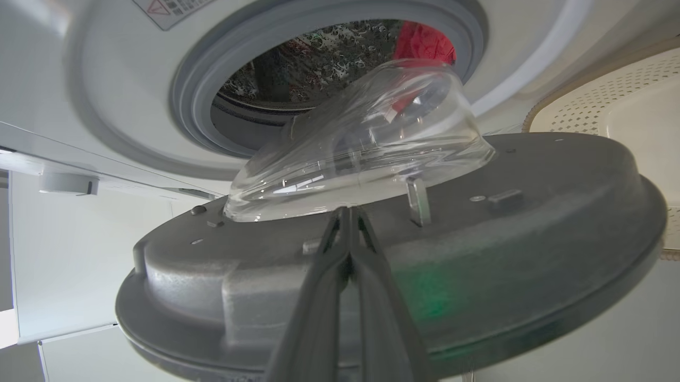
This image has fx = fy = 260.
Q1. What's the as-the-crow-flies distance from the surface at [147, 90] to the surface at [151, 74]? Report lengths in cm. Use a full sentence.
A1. The distance of the surface at [147, 90] from the surface at [151, 74] is about 1.7 centimetres.

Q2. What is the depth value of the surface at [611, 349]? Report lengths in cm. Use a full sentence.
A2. The surface at [611, 349] has a depth from the camera of 44.2 centimetres.

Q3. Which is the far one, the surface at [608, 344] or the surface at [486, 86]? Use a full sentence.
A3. Comparing the surface at [486, 86] and the surface at [608, 344], the more distant object is the surface at [608, 344].

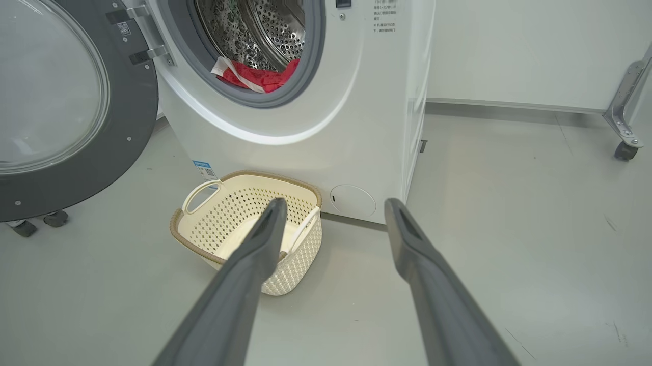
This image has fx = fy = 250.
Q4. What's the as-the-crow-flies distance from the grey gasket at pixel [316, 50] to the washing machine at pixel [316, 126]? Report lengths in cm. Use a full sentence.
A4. The distance of the grey gasket at pixel [316, 50] from the washing machine at pixel [316, 126] is about 12.8 centimetres.

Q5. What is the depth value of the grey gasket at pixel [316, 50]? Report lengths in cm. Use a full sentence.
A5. The grey gasket at pixel [316, 50] has a depth from the camera of 38.9 centimetres.

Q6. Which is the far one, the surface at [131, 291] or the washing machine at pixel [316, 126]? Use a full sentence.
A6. Comparing the washing machine at pixel [316, 126] and the surface at [131, 291], the more distant object is the surface at [131, 291].

